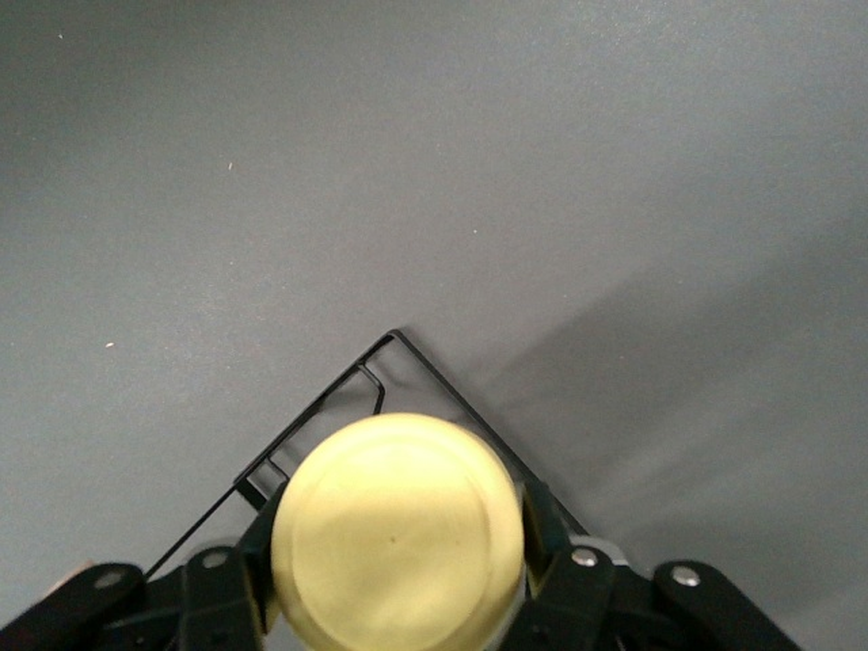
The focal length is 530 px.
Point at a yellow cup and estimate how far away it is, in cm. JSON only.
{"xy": [396, 536], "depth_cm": 12.6}
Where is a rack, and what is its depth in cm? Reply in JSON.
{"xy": [395, 341], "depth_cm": 28.5}
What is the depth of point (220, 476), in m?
0.305
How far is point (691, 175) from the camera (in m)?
0.261
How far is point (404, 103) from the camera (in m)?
0.268
